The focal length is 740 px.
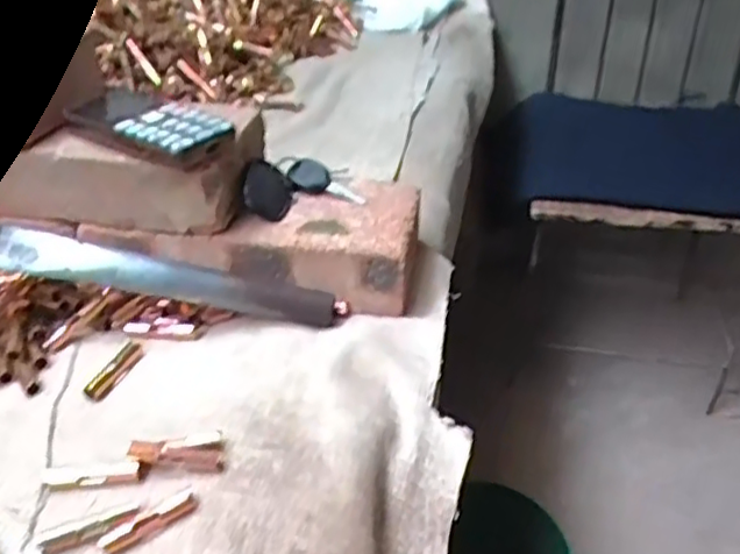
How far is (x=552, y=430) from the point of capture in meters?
1.114

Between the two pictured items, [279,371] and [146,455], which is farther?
[279,371]

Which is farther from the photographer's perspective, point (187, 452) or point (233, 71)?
point (233, 71)

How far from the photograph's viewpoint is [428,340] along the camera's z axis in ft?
1.553

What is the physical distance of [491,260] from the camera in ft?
4.410

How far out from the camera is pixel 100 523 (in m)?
0.347

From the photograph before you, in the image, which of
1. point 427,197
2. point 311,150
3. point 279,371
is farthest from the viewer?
point 311,150

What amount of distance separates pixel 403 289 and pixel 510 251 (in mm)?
869

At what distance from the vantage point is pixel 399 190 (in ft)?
1.769

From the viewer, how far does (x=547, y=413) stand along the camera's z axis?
3.704ft

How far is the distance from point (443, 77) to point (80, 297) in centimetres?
48.0

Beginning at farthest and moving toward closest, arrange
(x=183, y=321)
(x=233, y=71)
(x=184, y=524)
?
(x=233, y=71)
(x=183, y=321)
(x=184, y=524)

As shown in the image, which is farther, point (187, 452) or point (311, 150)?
point (311, 150)

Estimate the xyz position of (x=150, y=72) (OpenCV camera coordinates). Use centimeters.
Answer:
(-22.4, -20.8, 75.1)

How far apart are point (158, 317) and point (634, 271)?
1184 mm

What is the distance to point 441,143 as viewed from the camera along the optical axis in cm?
69.7

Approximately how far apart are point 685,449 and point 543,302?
357 millimetres

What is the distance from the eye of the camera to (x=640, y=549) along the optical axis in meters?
0.950

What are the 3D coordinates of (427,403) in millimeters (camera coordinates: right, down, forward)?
(35, 76, 445)

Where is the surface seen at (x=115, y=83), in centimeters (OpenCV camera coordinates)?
(-25.9, -19.7, 74.9)

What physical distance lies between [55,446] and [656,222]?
810mm

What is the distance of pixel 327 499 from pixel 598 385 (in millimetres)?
855

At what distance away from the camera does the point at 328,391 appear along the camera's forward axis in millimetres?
422
